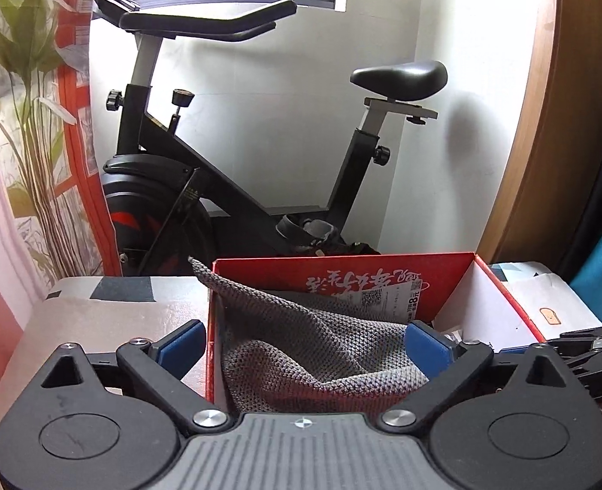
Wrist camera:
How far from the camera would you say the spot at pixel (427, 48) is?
Its depth is about 82.9cm.

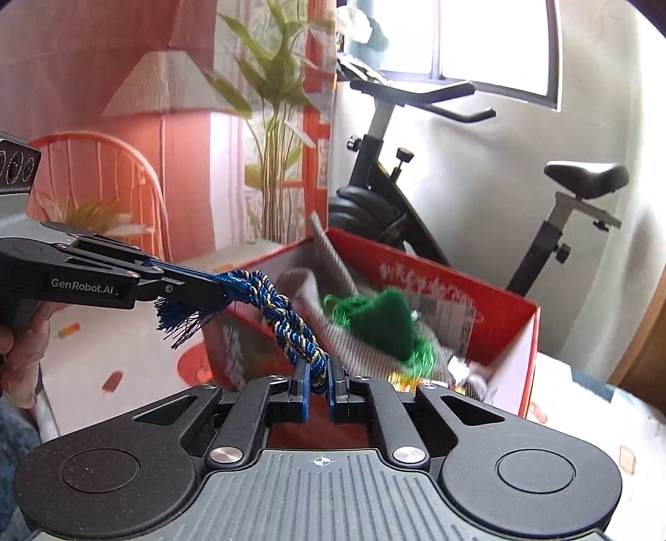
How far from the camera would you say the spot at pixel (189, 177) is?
Its depth is about 54.9cm.

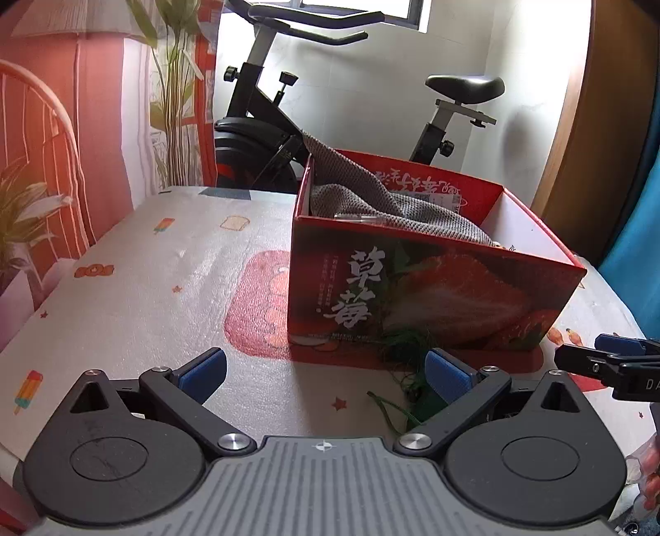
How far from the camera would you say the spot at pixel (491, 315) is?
Its depth is about 27.2cm.

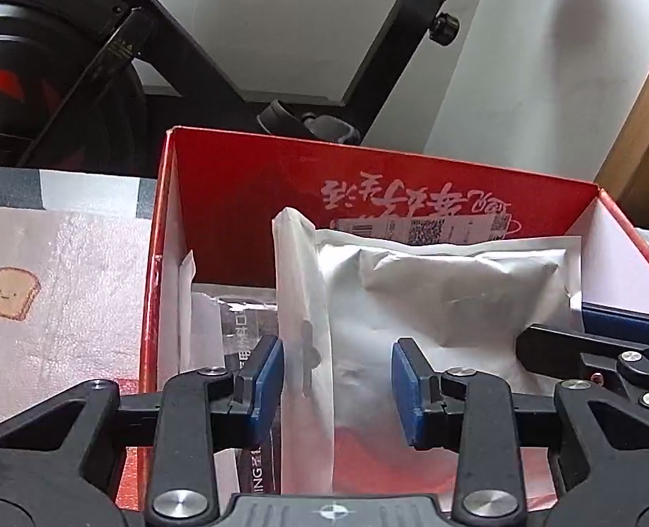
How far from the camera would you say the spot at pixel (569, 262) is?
Its depth is about 19.1cm.

